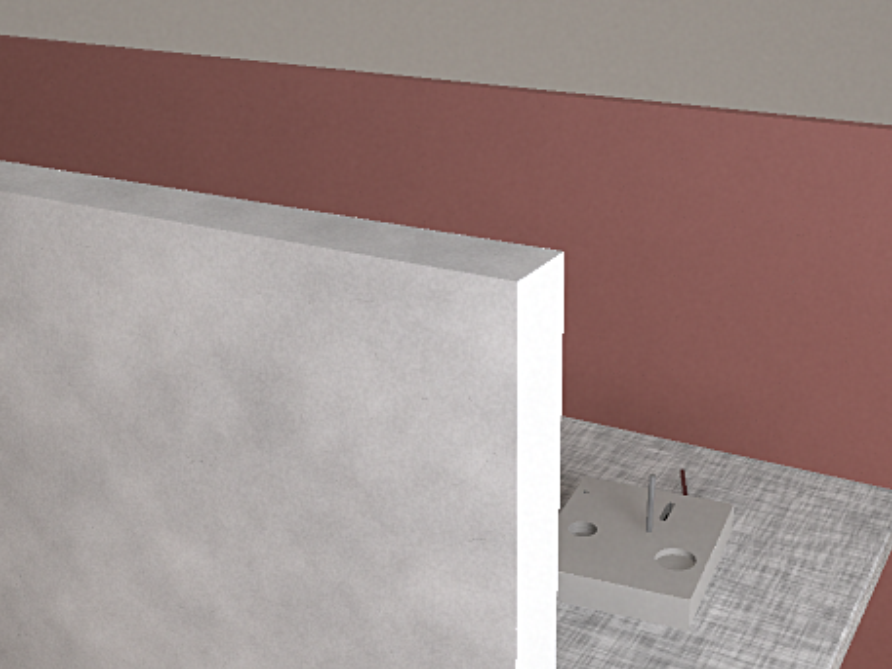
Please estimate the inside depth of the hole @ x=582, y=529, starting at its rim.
~0.9 cm
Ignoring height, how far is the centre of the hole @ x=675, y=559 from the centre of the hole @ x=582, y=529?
~7.6 cm
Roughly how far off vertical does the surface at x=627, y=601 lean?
~0 degrees
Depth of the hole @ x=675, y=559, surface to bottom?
~0.5 cm
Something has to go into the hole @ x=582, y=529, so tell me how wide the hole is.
~2.2 cm
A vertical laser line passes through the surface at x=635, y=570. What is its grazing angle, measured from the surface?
~90 degrees
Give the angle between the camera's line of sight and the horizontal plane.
~22 degrees
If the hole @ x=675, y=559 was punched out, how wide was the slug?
~2.9 cm
